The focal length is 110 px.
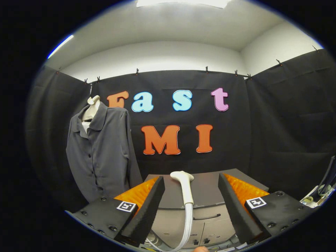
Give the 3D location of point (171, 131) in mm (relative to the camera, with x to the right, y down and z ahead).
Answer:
(31, 63, 1077)

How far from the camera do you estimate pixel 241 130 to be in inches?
40.04

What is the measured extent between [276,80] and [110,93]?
1.787 m

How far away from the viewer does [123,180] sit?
391 millimetres

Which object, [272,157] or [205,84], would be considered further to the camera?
[205,84]

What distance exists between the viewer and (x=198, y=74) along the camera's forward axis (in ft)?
3.675

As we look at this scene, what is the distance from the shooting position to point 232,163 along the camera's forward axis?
100.1 cm

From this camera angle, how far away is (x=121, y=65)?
1265 millimetres

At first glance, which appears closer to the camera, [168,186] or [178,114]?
[168,186]

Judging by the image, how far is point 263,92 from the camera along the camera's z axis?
31.50 inches

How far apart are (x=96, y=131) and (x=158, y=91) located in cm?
84.1

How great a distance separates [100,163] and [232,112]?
123.4cm

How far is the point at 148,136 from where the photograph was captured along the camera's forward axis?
42.69 inches

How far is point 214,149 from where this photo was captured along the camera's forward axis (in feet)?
3.402

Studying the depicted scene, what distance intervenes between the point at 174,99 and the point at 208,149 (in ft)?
2.210

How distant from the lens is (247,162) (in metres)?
0.981

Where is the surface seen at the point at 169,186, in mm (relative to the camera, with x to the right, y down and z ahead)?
(-8, 280, 395)

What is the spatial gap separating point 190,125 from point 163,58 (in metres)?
1.089

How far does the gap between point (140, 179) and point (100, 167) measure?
0.208m

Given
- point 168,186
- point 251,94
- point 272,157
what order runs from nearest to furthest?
point 168,186
point 272,157
point 251,94

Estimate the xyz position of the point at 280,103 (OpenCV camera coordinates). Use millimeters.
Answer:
(985, -249, 605)

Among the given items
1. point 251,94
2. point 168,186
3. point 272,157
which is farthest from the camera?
point 251,94

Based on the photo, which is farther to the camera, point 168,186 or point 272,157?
point 272,157
